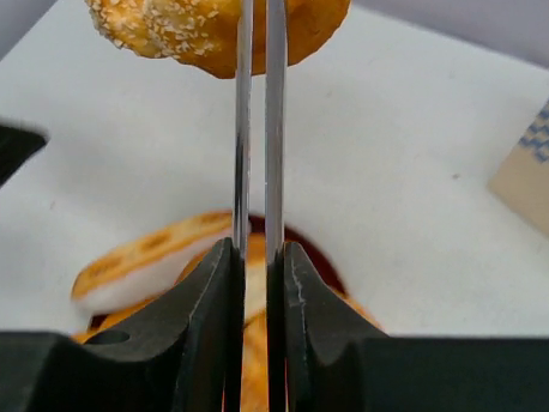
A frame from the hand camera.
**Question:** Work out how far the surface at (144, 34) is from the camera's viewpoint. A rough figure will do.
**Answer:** That's 19 cm.

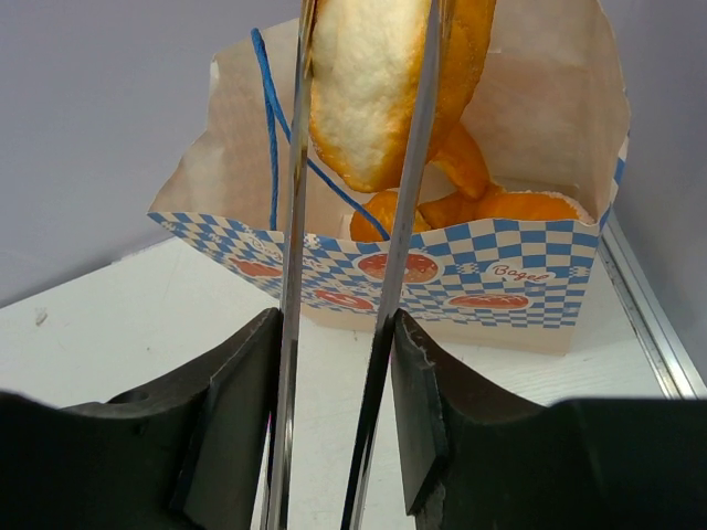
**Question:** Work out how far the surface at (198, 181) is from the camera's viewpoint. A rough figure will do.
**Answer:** That's 32 cm.

